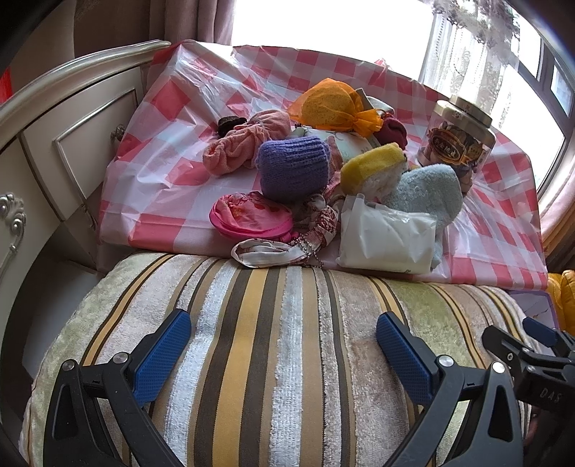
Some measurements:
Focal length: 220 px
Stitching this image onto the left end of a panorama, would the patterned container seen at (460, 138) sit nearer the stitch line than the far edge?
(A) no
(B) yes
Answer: B
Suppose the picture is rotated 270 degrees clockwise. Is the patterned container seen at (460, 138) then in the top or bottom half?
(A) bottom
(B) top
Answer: B
